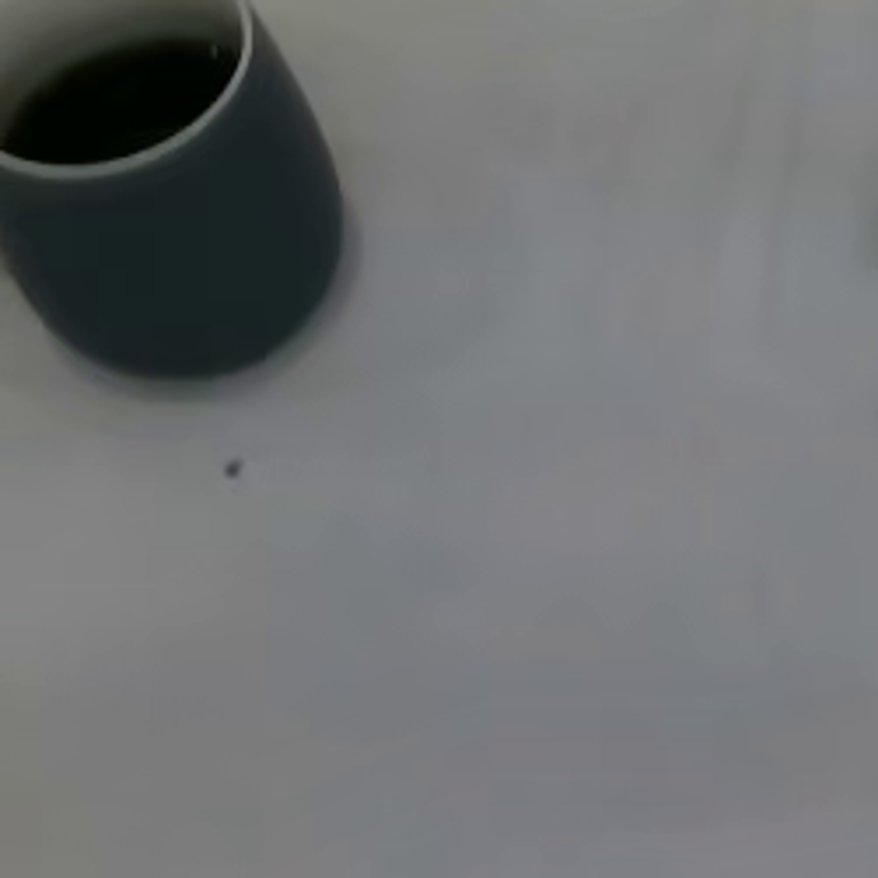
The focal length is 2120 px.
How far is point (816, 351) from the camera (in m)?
0.585
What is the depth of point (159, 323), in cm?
57.3
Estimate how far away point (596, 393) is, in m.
0.583
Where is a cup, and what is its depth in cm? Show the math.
Pixel: (173, 257)
Opposite edges: (6, 261), (287, 71)
Apparent size = √((287 - 6)² + (261 - 71)²) = 339 px
True size ≈ 8.9 cm
Depth = focal length · true size / apparent size = 2120 · 8.9 / 339 = 55.7 cm
